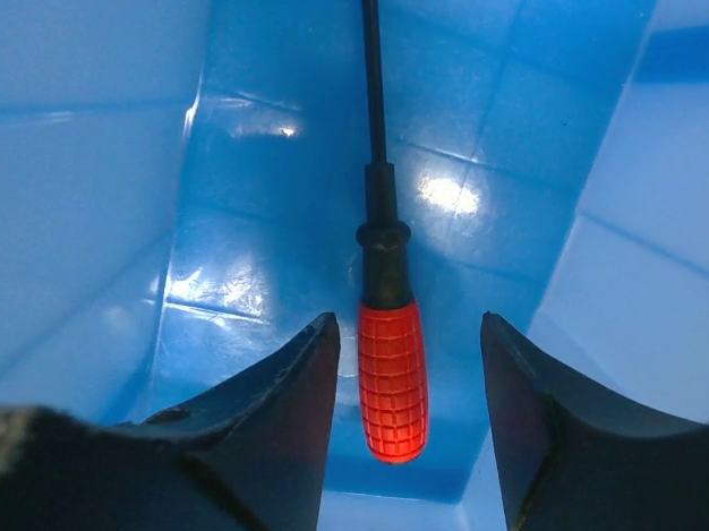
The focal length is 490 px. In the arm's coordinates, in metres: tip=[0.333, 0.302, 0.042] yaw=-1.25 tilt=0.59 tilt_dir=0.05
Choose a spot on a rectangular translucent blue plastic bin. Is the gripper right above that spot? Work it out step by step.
Rectangular translucent blue plastic bin: at (643, 133)
Where the gripper would land: (407, 315)
Gap right in the image ≈ 0.073 m
Gap up in the image ≈ 0.056 m
Image right, in the arm's axes = (cos(yaw), sin(yaw)) = (cos(-1.25), sin(-1.25)) = (0.315, -0.949)
Image up, in the arm's axes = (-sin(yaw), cos(yaw)) = (0.949, 0.315)
Move = gap right × image right + gap up × image up = 0.073 × (0.315, -0.949) + 0.056 × (0.949, 0.315) = (0.076, -0.052) m
New position = tip + move = (0.333, 0.302) + (0.076, -0.052) = (0.409, 0.250) m
Distance to move = √(0.076² + (-0.052)²) = 0.092 m
Lined up (within 0.02 m)? 0.092 ≥ 0.02, so no
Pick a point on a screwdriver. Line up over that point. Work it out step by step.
Screwdriver: at (393, 382)
Where the gripper would land: (407, 315)
Gap right in the image ≈ -0.005 m
Gap up in the image ≈ -0.022 m
Image right, in the arm's axes = (cos(yaw), sin(yaw)) = (cos(-1.25), sin(-1.25)) = (0.315, -0.949)
Image up, in the arm's axes = (-sin(yaw), cos(yaw)) = (0.949, 0.315)
Move = gap right × image right + gap up × image up = -0.005 × (0.315, -0.949) + (-0.022) × (0.949, 0.315) = (-0.022, -0.002) m
New position = tip + move = (0.333, 0.302) + (-0.022, -0.002) = (0.311, 0.300) m
Distance to move = √((-0.022)² + (-0.002)²) = 0.022 m
Lined up before the move (within 0.02 m)? 0.022 ≥ 0.02, so no
